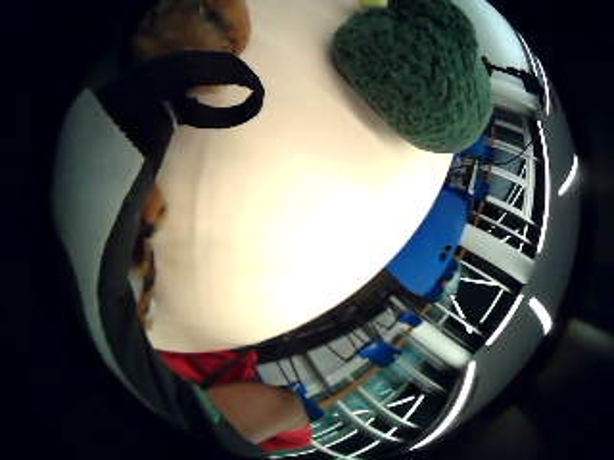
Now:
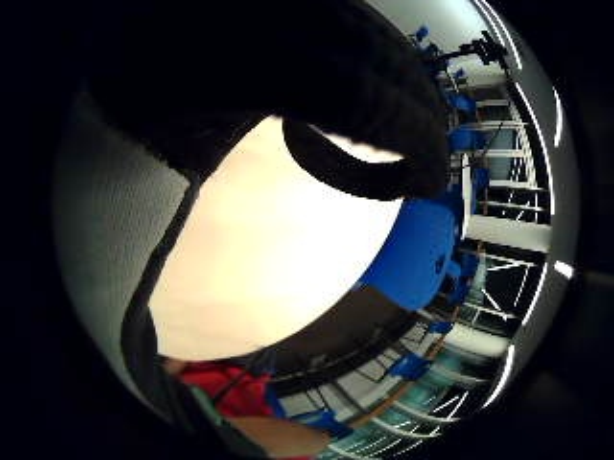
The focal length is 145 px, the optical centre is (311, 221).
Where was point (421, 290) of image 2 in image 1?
[427, 273]
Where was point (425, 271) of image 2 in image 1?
[436, 254]
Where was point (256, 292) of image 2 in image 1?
[331, 228]
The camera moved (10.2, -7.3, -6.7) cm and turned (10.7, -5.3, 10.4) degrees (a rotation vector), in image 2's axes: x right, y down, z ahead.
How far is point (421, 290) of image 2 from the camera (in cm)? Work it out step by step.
Match in image 1: (427, 273)
Lens distortion: too large to triangulate
Depth ≈ 41.6 cm
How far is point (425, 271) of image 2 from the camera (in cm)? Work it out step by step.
Match in image 1: (436, 254)
Lens distortion: too large to triangulate
Depth ≈ 41.2 cm
